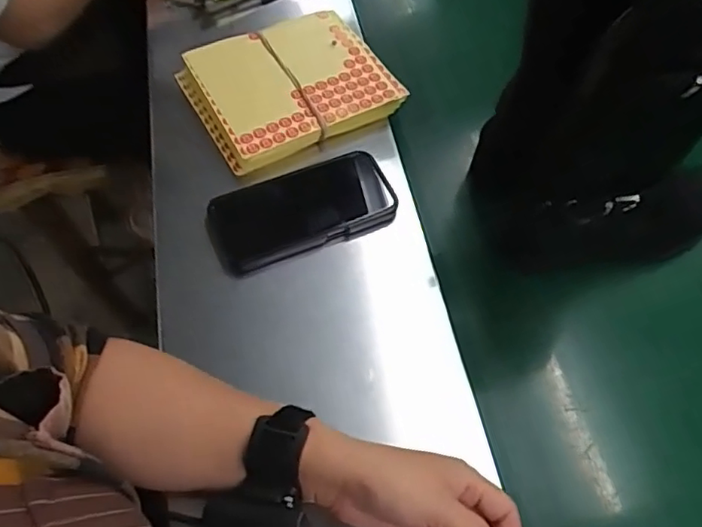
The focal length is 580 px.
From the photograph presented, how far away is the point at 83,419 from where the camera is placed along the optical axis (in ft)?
1.267

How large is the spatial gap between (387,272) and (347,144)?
180mm

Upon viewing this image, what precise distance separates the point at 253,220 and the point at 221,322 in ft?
0.316

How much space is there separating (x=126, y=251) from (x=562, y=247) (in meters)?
0.814

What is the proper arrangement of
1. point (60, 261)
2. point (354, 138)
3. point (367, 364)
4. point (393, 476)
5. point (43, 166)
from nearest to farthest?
point (393, 476) → point (367, 364) → point (354, 138) → point (43, 166) → point (60, 261)

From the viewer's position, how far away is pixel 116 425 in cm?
38.7

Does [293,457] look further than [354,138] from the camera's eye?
No

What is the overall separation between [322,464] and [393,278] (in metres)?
0.389

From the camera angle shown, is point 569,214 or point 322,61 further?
point 322,61

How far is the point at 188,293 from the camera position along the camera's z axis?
0.511 m

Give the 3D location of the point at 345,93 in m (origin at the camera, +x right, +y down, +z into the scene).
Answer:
(-0.005, -0.174, 0.595)

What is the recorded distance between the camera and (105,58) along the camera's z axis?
73.2cm

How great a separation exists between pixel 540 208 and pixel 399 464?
245mm

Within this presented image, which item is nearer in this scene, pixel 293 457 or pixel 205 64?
pixel 293 457

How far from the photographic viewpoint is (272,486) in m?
0.377

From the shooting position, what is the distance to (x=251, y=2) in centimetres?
69.4

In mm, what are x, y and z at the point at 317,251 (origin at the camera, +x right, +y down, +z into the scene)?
(-30, -11, 532)

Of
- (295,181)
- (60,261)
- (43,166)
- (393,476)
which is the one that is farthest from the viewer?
(60,261)

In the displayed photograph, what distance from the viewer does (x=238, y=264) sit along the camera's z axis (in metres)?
0.520

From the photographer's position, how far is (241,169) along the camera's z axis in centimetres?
56.6

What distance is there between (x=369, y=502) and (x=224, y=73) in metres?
0.465

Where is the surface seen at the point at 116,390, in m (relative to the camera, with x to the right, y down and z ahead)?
(-0.161, 0.087, 0.398)

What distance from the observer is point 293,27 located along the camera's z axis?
2.155 ft
